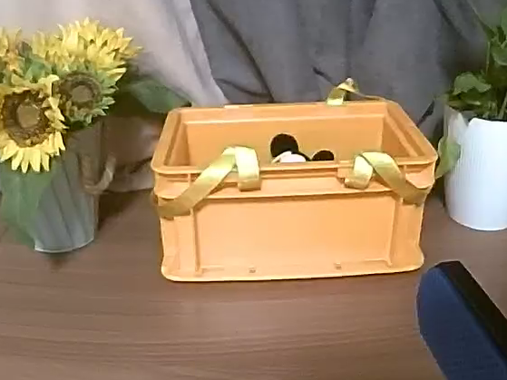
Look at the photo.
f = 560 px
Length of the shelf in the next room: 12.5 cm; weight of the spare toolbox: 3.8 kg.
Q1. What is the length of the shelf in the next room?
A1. The shelf in the next room is 12.5 cm long.

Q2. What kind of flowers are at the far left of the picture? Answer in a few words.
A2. Yellow sunflowers

Q3. width of the orange crate at x=290, y=226 (meters)?
A3. roughly 0.284 m

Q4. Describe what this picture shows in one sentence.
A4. An orange plastic crate with gold ribbons and a black-and-white item inside sits on a brown wooden surface, between sunflowers in a metal bucket and a green plant in a white pot, with grey fabric behind.

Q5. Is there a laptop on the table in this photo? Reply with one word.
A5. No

